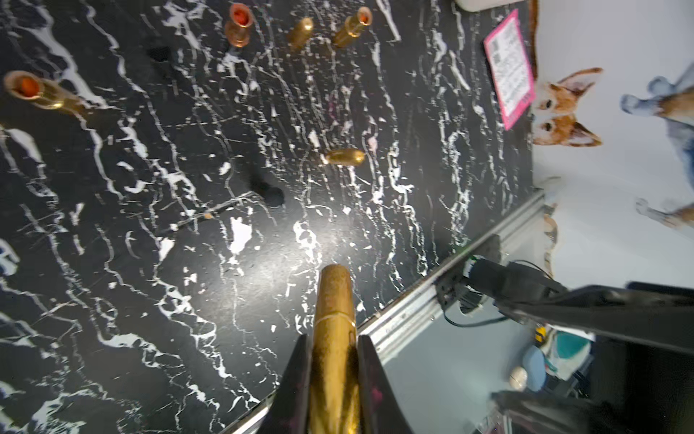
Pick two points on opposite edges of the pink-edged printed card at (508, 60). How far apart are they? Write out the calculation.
True span ≈ 16.7 cm
Endpoints: (500, 24), (521, 114)
Apparent span = √((521 − 500)² + (114 − 24)²) = 92 px
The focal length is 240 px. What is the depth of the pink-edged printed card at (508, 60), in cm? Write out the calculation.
Distance = focal length × true span / apparent span = 240 × 16.7 / 92 = 43.6 cm
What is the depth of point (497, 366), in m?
0.64
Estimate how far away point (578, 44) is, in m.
0.46
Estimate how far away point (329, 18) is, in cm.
29.6
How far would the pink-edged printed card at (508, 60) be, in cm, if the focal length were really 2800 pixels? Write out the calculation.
Distance = focal length × true span / apparent span = 2800 × 16.7 / 92 = 508.3 cm
